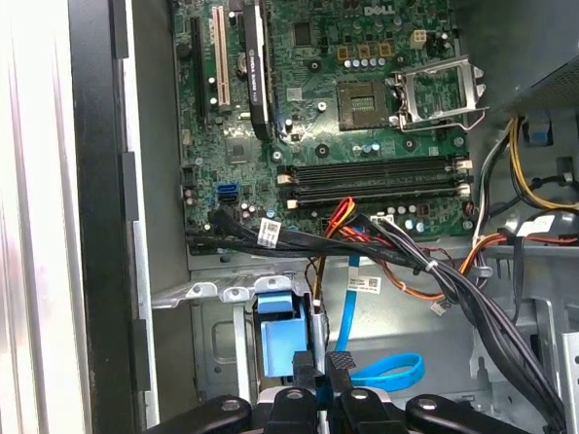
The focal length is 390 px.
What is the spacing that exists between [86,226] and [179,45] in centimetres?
22.0

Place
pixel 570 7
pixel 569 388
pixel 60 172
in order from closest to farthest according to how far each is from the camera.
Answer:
pixel 569 388, pixel 570 7, pixel 60 172

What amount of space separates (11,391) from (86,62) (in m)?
0.314

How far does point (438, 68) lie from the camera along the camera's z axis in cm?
31.6

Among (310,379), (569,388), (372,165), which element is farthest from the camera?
(372,165)

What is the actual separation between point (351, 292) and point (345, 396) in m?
0.170

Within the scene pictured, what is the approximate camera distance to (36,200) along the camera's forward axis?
1.131ft

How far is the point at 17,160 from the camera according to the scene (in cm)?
34.6

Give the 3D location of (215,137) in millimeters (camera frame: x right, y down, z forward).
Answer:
(-63, -67, 329)

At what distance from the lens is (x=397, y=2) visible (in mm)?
336

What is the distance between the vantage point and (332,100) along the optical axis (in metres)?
0.331

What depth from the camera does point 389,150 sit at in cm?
32.9

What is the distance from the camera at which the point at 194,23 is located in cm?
33.0

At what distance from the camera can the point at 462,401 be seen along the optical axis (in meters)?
0.329

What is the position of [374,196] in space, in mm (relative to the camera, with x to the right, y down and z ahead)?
(69, -17, 313)

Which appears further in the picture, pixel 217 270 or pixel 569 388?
pixel 217 270

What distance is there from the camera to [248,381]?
0.184m

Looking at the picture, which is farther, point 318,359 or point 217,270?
point 217,270

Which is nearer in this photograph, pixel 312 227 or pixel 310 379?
pixel 310 379

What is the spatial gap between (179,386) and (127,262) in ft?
0.468

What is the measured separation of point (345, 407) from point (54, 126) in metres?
0.357

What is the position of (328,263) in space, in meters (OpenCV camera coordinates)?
(0.034, 0.040, 0.336)

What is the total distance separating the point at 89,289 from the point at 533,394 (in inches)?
9.25
